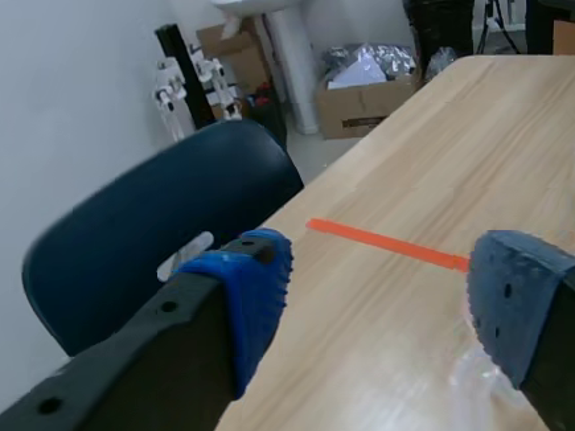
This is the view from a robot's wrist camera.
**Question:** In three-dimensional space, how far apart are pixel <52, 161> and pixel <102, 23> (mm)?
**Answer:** 636 millimetres

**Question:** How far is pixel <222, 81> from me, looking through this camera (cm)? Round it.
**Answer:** 220 centimetres

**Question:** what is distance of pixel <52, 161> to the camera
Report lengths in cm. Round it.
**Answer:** 192 centimetres

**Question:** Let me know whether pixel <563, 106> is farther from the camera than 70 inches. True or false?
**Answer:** false

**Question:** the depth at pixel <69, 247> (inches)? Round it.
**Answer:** 27 inches

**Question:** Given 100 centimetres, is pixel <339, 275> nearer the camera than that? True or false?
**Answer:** true

